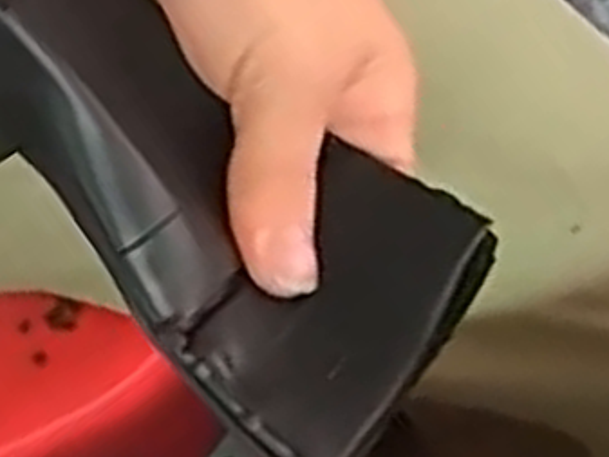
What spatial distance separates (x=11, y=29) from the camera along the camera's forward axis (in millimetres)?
277

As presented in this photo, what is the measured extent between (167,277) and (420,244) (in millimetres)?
62

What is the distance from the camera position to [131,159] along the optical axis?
28.7 cm

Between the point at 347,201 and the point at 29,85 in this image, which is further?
the point at 347,201

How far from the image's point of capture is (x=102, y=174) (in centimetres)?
28.8

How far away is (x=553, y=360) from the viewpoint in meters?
0.470

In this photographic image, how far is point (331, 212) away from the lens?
31.6 cm

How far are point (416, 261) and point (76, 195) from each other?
8.0 cm

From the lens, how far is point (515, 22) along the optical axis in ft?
1.551

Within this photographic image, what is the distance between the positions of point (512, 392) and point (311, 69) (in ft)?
0.730

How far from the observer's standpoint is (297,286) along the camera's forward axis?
308mm

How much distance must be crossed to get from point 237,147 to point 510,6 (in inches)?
7.82

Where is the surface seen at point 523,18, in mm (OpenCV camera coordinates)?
(77, -74, 474)

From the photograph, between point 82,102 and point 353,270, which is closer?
point 82,102

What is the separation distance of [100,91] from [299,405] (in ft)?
0.267

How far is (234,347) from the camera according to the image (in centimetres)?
28.9

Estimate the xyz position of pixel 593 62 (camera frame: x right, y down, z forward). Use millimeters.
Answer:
(103, -60, 483)

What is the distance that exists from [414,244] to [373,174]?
0.020 meters

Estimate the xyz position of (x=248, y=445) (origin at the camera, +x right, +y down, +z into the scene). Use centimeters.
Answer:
(-1.2, 4.7, 28.8)

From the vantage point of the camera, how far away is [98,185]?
289mm

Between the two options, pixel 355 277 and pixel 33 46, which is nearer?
pixel 33 46
